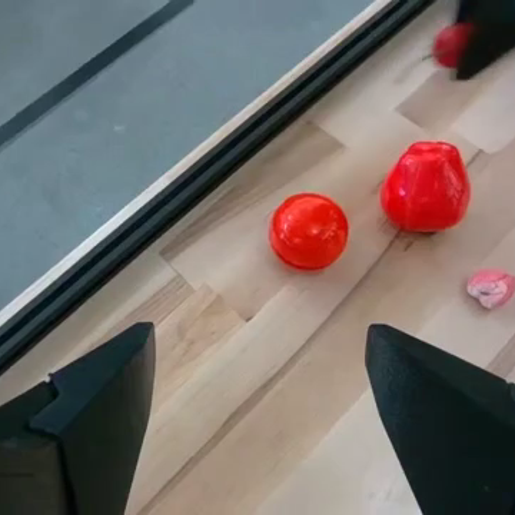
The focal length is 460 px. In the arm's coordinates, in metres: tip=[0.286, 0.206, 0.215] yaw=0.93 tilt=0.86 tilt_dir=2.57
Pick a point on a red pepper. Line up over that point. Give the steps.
Red pepper: at (427, 185)
Spot straight below the gripper: (266, 452)
Error right in the picture ≈ 0.113 m
Error up in the picture ≈ 0.155 m
Picture right, in the arm's axes = (cos(yaw), sin(yaw)) = (cos(0.93), sin(0.93)) = (0.598, 0.802)
Picture up, in the arm's axes = (-sin(yaw), cos(yaw)) = (-0.802, 0.598)
Move = error right × picture right + error up × picture up = 0.113 × (0.598, 0.802) + 0.155 × (-0.802, 0.598) = (-0.057, 0.183) m
Goal = tip + move = (0.286, 0.206) + (-0.057, 0.183) = (0.229, 0.389) m
Distance to move = √((-0.057)² + 0.183²) = 0.192 m
Lined up already (within 0.02 m)? 0.192 ≥ 0.02, so no
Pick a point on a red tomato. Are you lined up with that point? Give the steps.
Red tomato: at (309, 228)
Spot straight below the gripper: (266, 452)
Error right in the picture ≈ 0.035 m
Error up in the picture ≈ 0.134 m
Picture right, in the arm's axes = (cos(yaw), sin(yaw)) = (cos(0.93), sin(0.93)) = (0.598, 0.802)
Picture up, in the arm's axes = (-sin(yaw), cos(yaw)) = (-0.802, 0.598)
Move = error right × picture right + error up × picture up = 0.035 × (0.598, 0.802) + 0.134 × (-0.802, 0.598) = (-0.087, 0.108) m
Goal = tip + move = (0.286, 0.206) + (-0.087, 0.108) = (0.199, 0.314) m
Distance to move = √((-0.087)² + 0.108²) = 0.139 m
Lined up (within 0.02 m)? 0.139 ≥ 0.02, so no
